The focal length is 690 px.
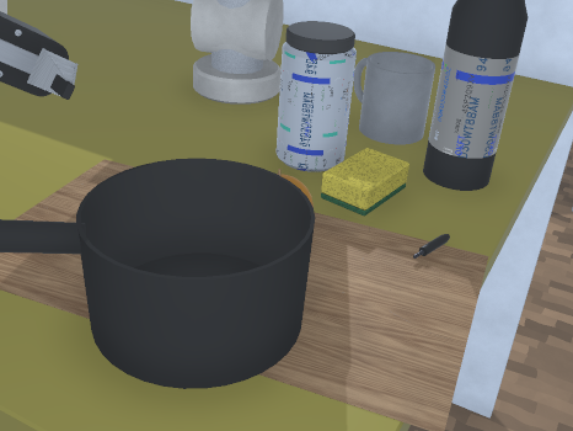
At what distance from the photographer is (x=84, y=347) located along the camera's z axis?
0.509 meters

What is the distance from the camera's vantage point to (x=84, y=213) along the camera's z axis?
0.498 metres

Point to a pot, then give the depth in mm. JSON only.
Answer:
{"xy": [159, 238], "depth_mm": 595}

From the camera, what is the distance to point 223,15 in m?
0.890

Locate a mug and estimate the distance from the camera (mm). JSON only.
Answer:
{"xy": [394, 96], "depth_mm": 822}

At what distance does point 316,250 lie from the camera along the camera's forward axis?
637 mm

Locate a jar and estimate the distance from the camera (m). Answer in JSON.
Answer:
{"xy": [315, 95], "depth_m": 0.722}

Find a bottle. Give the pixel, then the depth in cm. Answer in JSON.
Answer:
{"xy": [481, 57], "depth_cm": 68.2}

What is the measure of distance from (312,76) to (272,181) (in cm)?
19.5

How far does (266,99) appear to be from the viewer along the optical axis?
3.098 ft

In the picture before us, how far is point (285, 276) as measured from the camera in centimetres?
46.4

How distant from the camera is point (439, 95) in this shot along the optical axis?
73.4cm

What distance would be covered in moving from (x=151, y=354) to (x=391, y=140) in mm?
481

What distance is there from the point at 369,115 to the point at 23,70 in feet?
1.424

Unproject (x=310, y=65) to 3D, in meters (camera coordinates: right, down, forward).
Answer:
(0.025, -0.154, 0.707)

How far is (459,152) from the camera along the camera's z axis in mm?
736

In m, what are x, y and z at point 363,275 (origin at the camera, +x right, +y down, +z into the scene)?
(0.068, 0.053, 0.608)
